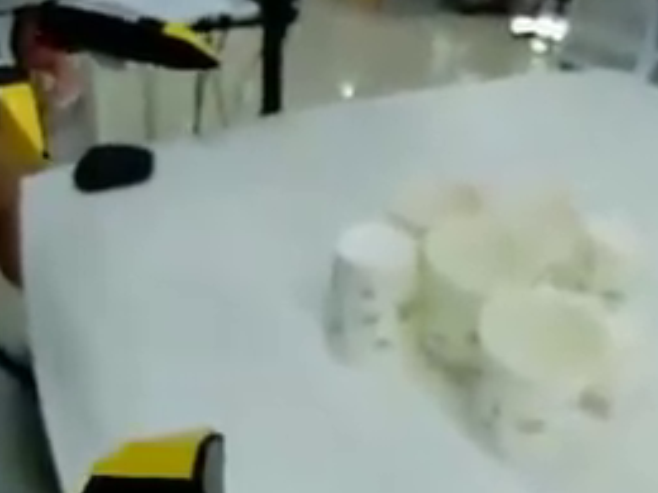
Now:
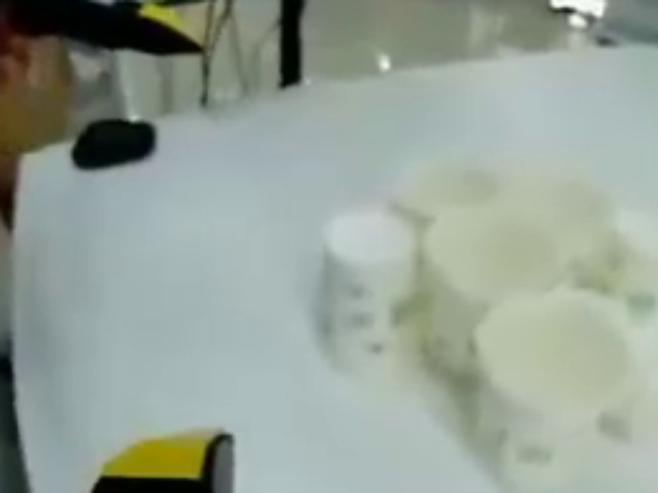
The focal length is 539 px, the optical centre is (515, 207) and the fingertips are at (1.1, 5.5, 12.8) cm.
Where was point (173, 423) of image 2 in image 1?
[165, 423]
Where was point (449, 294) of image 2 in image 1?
[447, 293]
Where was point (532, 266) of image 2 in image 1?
[519, 267]
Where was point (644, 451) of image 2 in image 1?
[627, 433]
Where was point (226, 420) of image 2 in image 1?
[218, 420]
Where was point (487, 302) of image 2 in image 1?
[482, 296]
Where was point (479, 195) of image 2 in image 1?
[468, 208]
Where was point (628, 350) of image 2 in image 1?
[609, 335]
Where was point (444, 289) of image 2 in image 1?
[442, 289]
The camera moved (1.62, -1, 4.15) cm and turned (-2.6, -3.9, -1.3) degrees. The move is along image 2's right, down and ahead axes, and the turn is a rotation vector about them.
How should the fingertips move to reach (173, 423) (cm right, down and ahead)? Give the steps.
Same point in image 1: (165, 423)
Lens distortion: too large to triangulate
Depth by eye ~ 23.7 cm
Right of the camera ~ -19.0 cm
Down from the camera ~ 12.0 cm
From the fingertips = (right, down, depth) - fingertips = (-19.0, 12.0, 23.7) - (1.1, 5.5, 12.8) = (-20.1, 6.5, 10.9) cm
Between the fingers? no
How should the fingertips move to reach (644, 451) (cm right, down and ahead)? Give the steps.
Same point in image 1: (627, 433)
Lens distortion: too large to triangulate
Depth by eye ~ 28.8 cm
Right of the camera ~ 7.6 cm
Down from the camera ~ 14.4 cm
From the fingertips = (right, down, depth) - fingertips = (7.6, 14.4, 28.8) - (1.1, 5.5, 12.8) = (6.5, 8.9, 16.0) cm
Between the fingers? no
